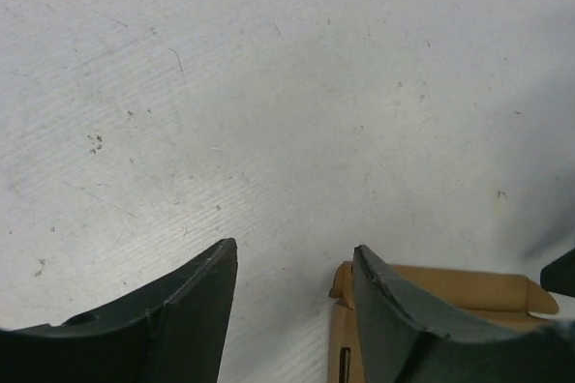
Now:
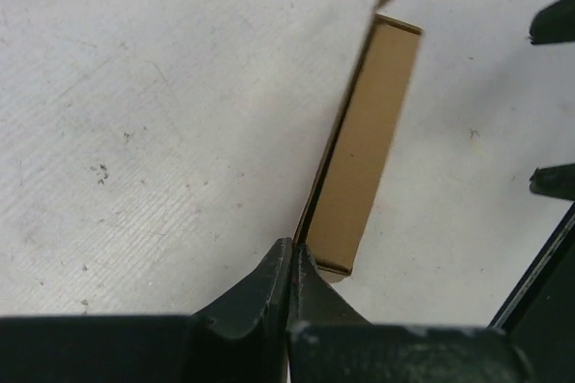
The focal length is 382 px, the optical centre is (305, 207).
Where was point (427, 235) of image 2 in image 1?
hidden
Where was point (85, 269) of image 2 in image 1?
[53, 230]
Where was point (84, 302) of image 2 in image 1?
[42, 261]
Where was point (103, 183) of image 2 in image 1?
[94, 153]
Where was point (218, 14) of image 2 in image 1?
[251, 18]
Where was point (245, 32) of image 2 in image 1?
[273, 39]
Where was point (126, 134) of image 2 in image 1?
[129, 112]
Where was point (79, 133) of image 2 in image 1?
[88, 102]
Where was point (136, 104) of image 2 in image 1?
[148, 87]
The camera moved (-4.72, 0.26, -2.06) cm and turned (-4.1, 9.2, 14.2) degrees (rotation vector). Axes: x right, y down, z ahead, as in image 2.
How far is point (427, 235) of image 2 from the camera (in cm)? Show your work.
In image 1: hidden, so can't triangulate
Depth: about 27.2 cm
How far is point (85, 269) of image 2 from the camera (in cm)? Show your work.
In image 1: (53, 230)
Lens distortion: small
Corrected for the turn = (53, 230) rotated by (4.1, -9.2, -14.2) degrees = (-31, 281)
Parallax in x = -31 - 85 = -116 px
Pixels from centre = -31 - 305 = -336 px
Depth = (focal length * move right - pixels from centre * move ahead) / parallax = (382 * (-4.72) - (-336) * (-2.06)) / (-116) = (-1803.04 - 692.16) / (-116) = -2495.2 / (-116) = 21.5 cm
